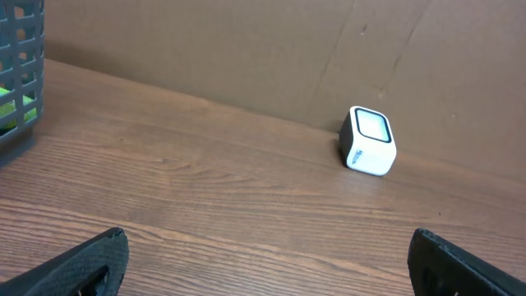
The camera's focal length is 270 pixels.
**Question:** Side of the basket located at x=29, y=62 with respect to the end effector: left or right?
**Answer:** left

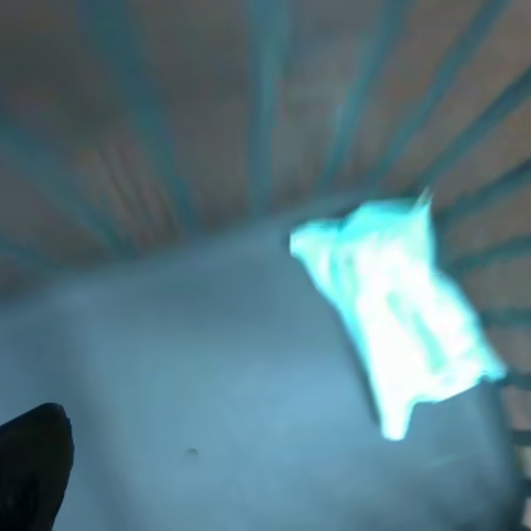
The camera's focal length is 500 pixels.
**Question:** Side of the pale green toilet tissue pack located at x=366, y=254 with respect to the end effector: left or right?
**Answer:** right

